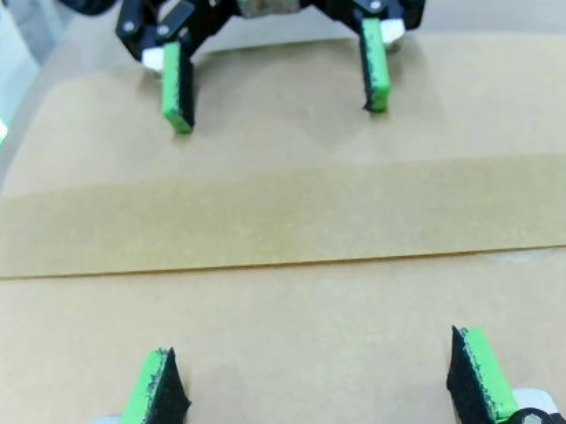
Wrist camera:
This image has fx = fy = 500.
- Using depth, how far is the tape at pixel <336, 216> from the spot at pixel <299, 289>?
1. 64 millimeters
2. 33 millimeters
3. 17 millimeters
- 2. 33 millimeters
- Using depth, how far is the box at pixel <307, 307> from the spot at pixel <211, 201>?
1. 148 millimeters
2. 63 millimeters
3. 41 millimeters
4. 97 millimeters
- 2. 63 millimeters
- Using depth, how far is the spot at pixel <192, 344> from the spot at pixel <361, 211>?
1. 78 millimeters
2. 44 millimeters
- 1. 78 millimeters
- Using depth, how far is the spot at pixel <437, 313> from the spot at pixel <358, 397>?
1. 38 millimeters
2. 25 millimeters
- 1. 38 millimeters
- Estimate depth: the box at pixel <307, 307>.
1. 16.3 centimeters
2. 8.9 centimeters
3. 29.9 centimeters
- 1. 16.3 centimeters
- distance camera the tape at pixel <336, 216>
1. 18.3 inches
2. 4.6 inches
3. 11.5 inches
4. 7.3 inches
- 4. 7.3 inches
